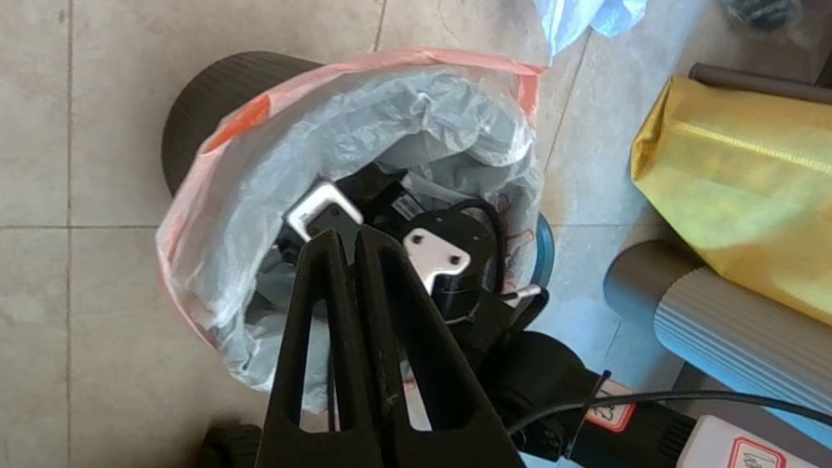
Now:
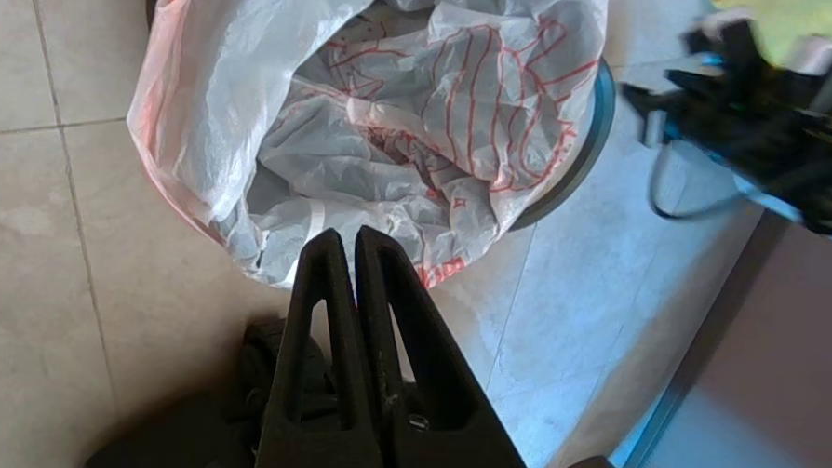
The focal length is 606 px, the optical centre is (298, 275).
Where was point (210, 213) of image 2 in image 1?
[214, 319]
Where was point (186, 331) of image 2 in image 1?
[150, 429]
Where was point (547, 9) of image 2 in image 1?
[495, 188]
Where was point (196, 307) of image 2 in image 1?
[164, 406]
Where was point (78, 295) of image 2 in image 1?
[54, 383]
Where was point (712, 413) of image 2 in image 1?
out of view
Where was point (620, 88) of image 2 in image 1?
[558, 244]
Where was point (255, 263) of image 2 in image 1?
[242, 366]
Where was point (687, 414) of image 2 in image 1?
out of view
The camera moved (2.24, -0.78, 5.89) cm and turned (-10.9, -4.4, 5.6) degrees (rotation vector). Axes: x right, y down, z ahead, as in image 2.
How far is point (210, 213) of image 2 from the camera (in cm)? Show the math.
Match in image 1: (214, 319)
Lens distortion: small
Without the rotation = (214, 319) rotated by (10.9, 4.4, -5.6) degrees = (260, 209)
Disparity in x = 260 - 210 = 50 px
Pixels from centre = 260 - 298 = -38 px
Depth = (focal length · move right - pixels from centre · move ahead) / disparity = (606 · 2.24 - (-38) · 5.89) / 50 = (1357.44 - (-223.82)) / 50 = 1581.26 / 50 = 31.6 cm
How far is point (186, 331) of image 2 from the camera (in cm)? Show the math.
Match in image 1: (150, 429)
Lens distortion: small
Without the rotation = (150, 429) rotated by (10.9, 4.4, -5.6) degrees = (212, 320)
Disparity in x = 212 - 186 = 26 px
Pixels from centre = 212 - 298 = -86 px
Depth = (focal length · move right - pixels from centre · move ahead) / disparity = (606 · 2.24 - (-86) · 5.89) / 26 = (1357.44 - (-506.54)) / 26 = 1863.98 / 26 = 71.7 cm
